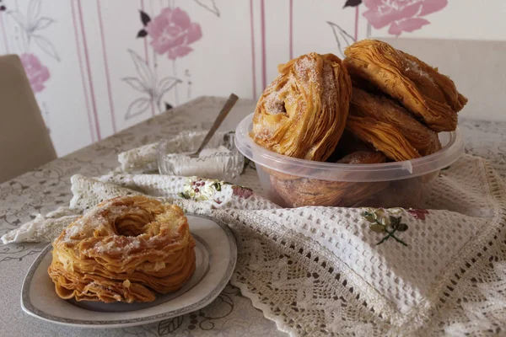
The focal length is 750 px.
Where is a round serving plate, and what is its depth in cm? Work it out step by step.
Location: (139, 314)
Opposite edges: (26, 312), (235, 260)
Size in the image = √((235 − 26)² + (312 − 260)²) = 215 px
Physical size ≈ 17.4 cm
Depth = focal length × physical size / size in the image = 750 × 17.4 / 215 = 60.7 cm
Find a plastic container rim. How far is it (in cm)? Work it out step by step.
Location: (345, 168)
Opposite edges: (237, 147), (454, 161)
Size in the image = √((454 − 237)² + (161 − 147)²) = 217 px
Physical size ≈ 19.3 cm
Depth = focal length × physical size / size in the image = 750 × 19.3 / 217 = 66.7 cm
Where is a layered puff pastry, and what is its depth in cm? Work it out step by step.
Location: (124, 253)
Opposite edges: (48, 270), (191, 236)
Size in the image = √((191 − 48)² + (270 − 236)²) = 147 px
Physical size ≈ 11.9 cm
Depth = focal length × physical size / size in the image = 750 × 11.9 / 147 = 60.7 cm
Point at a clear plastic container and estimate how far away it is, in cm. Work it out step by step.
Location: (347, 176)
Opposite edges: (257, 173), (454, 161)
Size in the image = √((454 − 257)² + (173 − 161)²) = 197 px
Physical size ≈ 17.7 cm
Depth = focal length × physical size / size in the image = 750 × 17.7 / 197 = 67.4 cm
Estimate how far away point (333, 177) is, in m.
0.652
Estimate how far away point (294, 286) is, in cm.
62.8
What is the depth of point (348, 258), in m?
0.624
